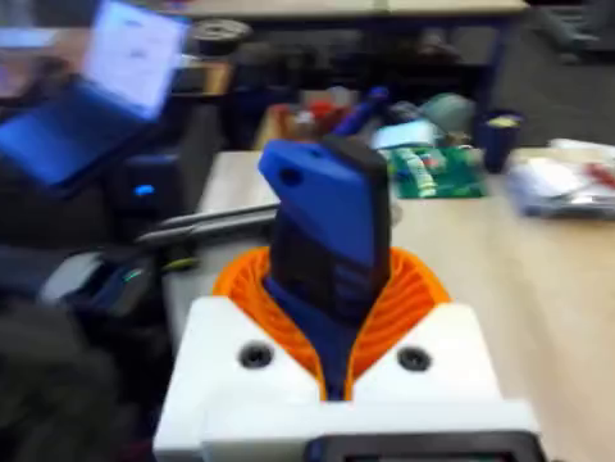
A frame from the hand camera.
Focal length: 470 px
Between the spot at (146,167) and the spot at (565,221), what's the distance?
(A) 117 centimetres
(B) 195 centimetres
(C) 324 centimetres

A

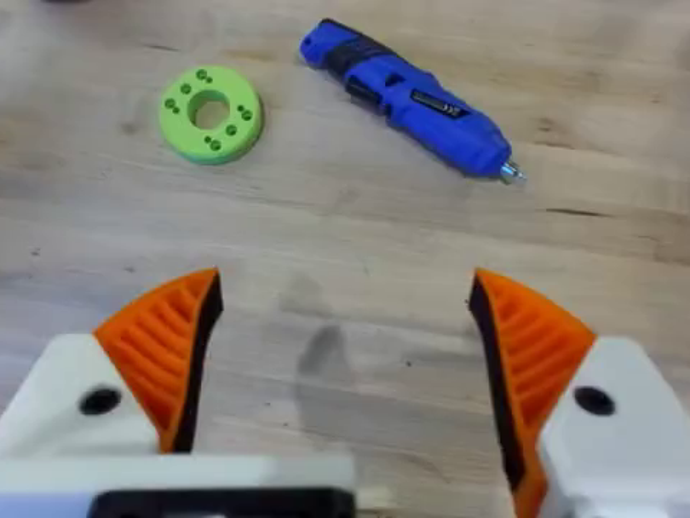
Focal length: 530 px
Between the spot at (33,222) and the spot at (365,323), what's the distance?
(A) 31 centimetres
(B) 67 centimetres
(C) 14 centimetres

A

